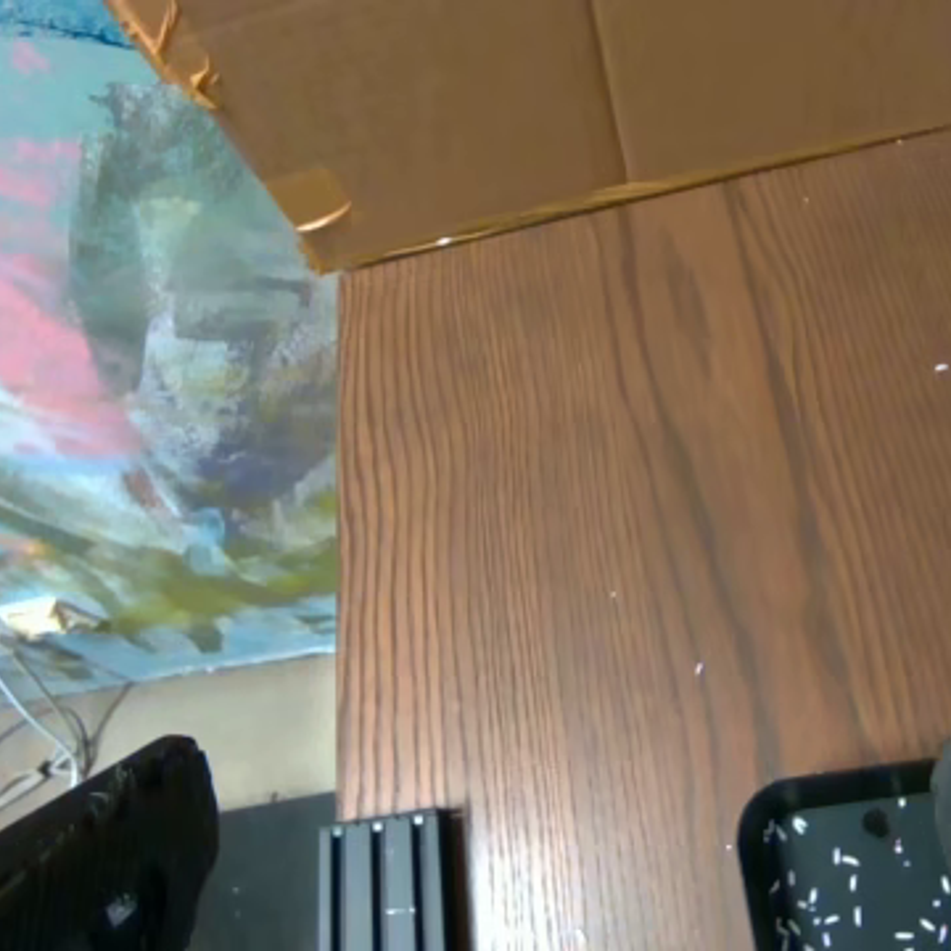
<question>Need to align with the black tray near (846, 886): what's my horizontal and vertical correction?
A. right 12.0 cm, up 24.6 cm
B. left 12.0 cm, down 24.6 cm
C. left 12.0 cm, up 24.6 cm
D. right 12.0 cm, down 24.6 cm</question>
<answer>D.</answer>
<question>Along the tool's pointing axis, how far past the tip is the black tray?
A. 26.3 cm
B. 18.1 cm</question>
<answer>B.</answer>
